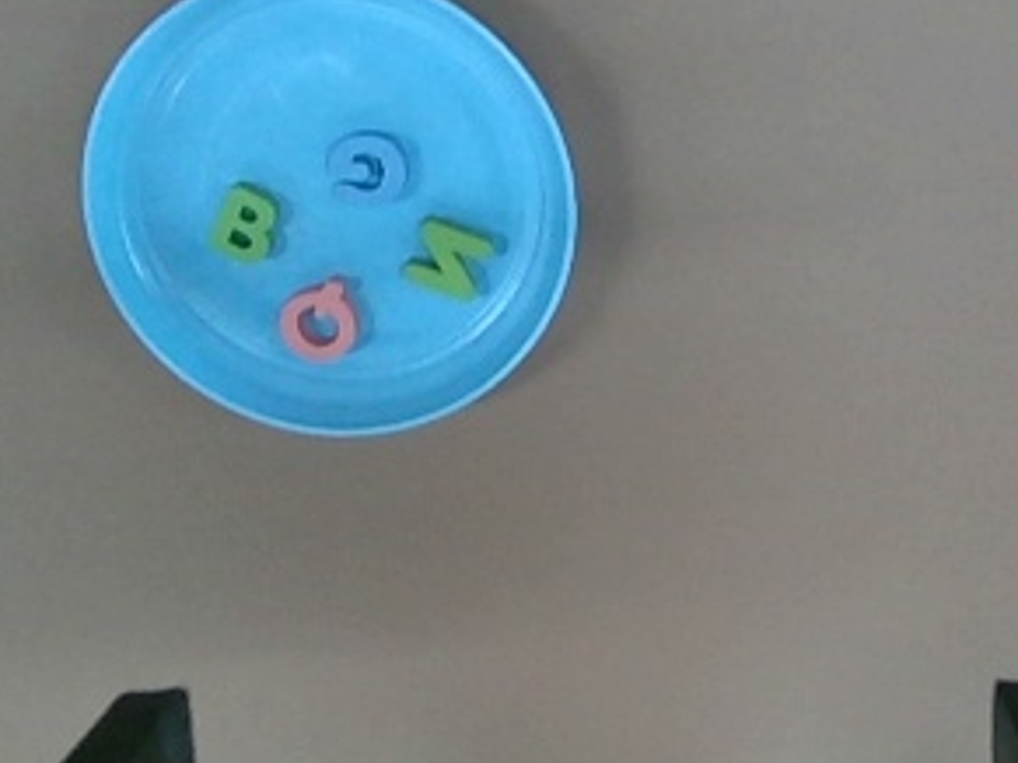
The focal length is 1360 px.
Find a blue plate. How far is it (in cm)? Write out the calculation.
Pixel: (330, 173)
Endpoints: (85, 201), (575, 201)
Size in the image = 575 - 85 = 490 px
Actual size ≈ 19.7 cm
Distance from the camera = focal length * actual size / size in the image = 1360 * 19.7 / 490 = 54.7 cm
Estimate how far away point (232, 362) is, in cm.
57.5
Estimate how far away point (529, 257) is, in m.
0.566
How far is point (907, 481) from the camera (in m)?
0.609
